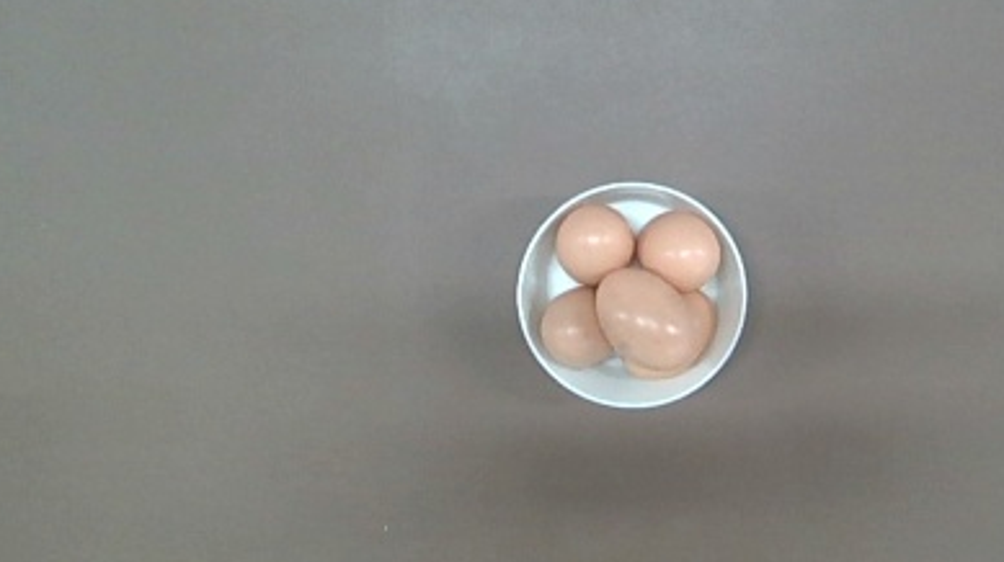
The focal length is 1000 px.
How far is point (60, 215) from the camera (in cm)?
56.2
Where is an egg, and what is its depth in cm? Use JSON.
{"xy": [594, 235], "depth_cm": 50.5}
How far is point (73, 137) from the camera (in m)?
0.56
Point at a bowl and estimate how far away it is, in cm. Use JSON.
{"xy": [610, 385], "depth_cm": 53.0}
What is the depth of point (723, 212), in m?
0.56
